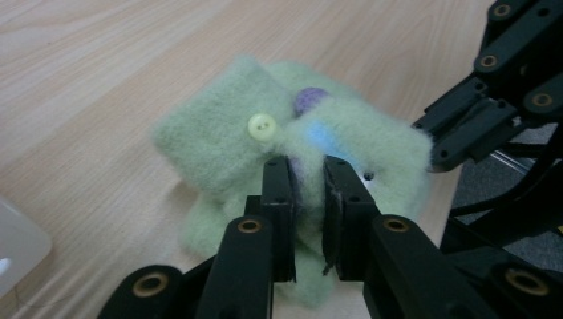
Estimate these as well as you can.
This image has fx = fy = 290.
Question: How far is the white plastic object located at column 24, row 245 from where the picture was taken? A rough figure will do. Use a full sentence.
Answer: The estimated depth of the white plastic object located at column 24, row 245 from the camera is 0.09 meters.

